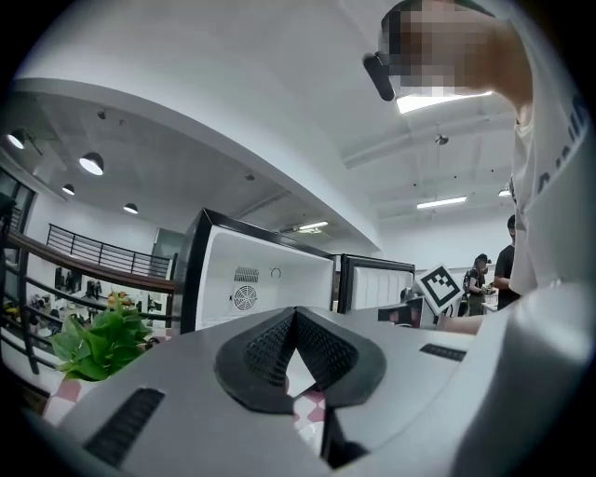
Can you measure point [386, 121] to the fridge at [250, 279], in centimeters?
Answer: 296 centimeters
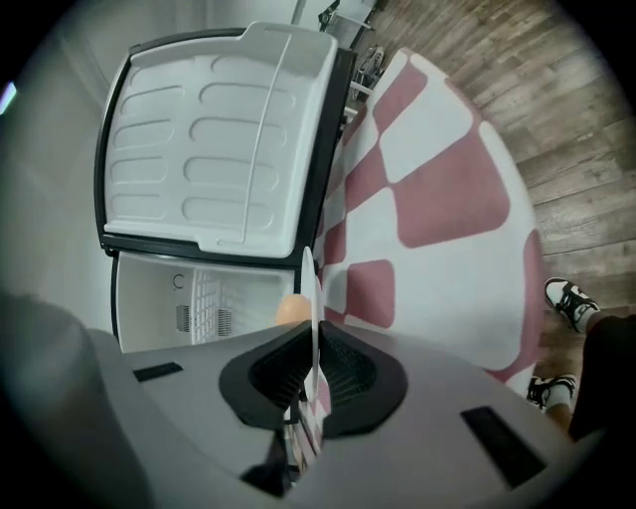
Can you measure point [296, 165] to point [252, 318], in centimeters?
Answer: 47 centimeters
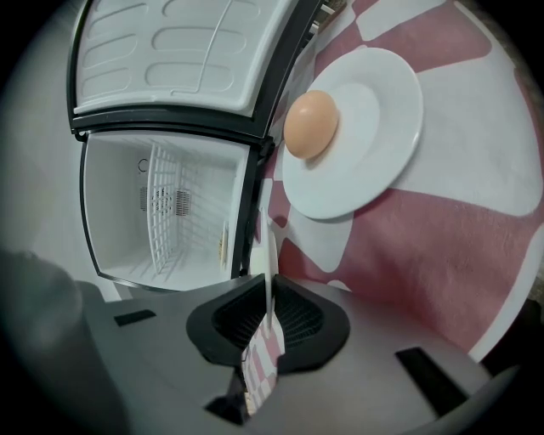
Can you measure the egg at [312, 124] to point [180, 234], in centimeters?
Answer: 54 centimeters
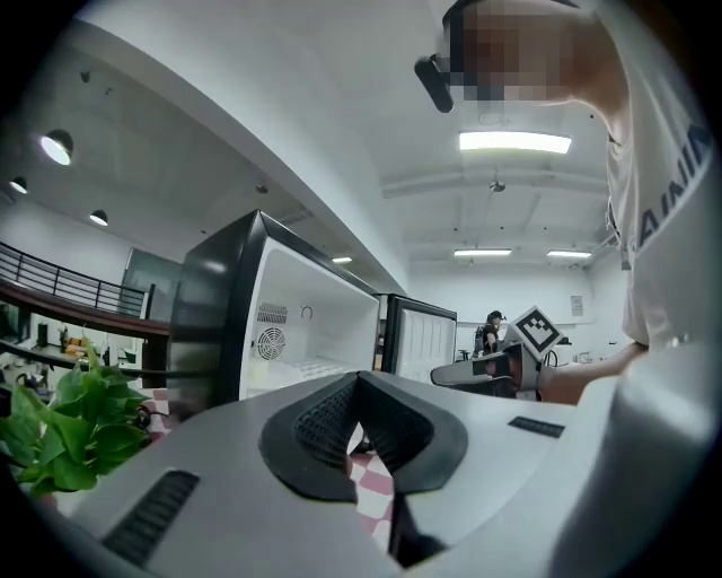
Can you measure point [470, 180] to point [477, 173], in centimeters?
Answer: 15 centimeters
